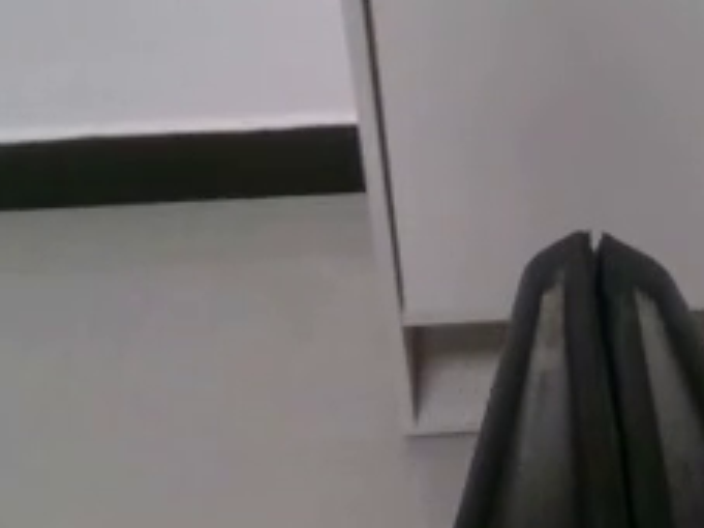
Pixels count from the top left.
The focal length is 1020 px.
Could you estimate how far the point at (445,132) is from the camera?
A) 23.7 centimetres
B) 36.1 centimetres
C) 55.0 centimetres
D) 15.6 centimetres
C) 55.0 centimetres

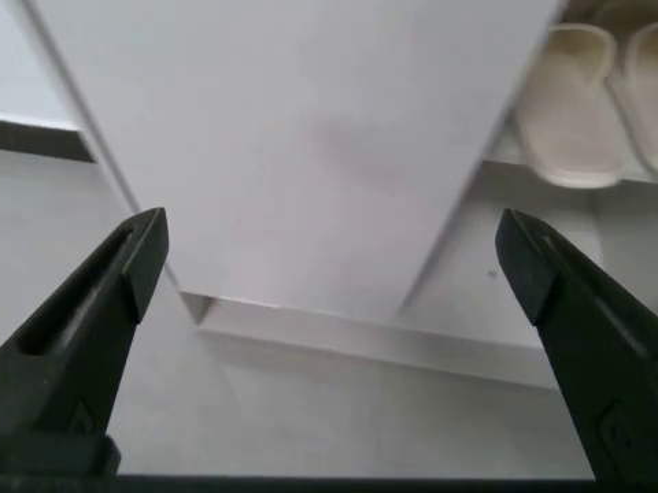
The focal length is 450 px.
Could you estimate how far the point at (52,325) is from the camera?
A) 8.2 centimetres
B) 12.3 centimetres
A) 8.2 centimetres

